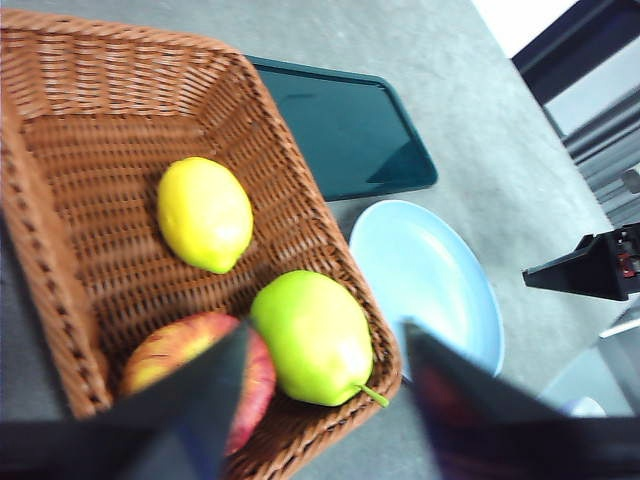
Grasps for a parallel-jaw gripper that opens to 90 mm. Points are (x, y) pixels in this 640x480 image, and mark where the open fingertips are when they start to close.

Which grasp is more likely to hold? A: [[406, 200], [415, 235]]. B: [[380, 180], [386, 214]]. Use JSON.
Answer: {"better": "A", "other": "finger_hits_object"}

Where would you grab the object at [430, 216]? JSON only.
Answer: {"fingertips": [[419, 240], [437, 213]]}

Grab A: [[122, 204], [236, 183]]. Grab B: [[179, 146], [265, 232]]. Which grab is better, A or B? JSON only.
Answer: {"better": "A", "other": "slips"}

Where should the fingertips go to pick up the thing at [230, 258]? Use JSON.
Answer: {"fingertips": [[164, 167], [228, 282]]}

